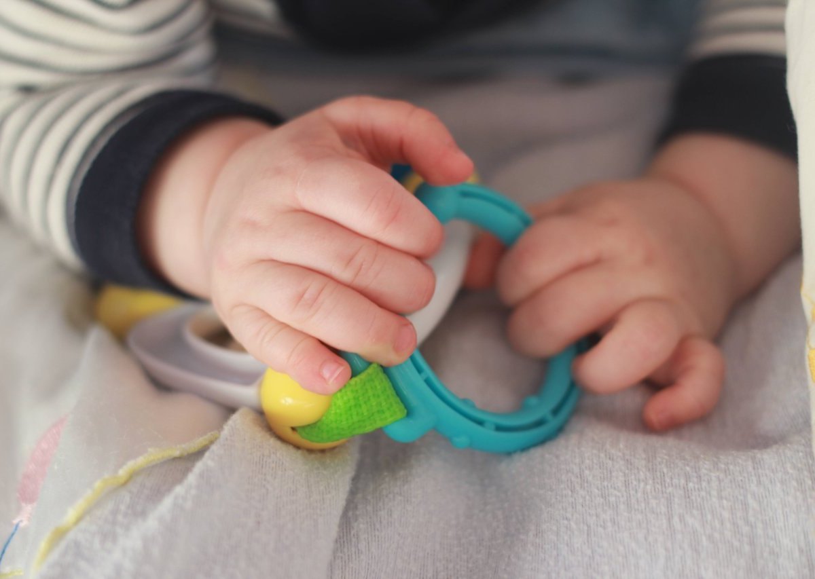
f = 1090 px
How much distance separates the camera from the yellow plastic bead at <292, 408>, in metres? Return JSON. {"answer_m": 0.24}
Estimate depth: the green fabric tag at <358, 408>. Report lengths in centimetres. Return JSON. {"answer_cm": 24}
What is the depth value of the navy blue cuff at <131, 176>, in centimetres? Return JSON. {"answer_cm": 30}
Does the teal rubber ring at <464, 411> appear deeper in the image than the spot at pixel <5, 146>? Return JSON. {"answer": false}
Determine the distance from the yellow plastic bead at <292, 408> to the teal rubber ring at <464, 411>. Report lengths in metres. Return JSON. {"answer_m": 0.04}
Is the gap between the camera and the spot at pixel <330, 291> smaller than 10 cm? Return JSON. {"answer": false}
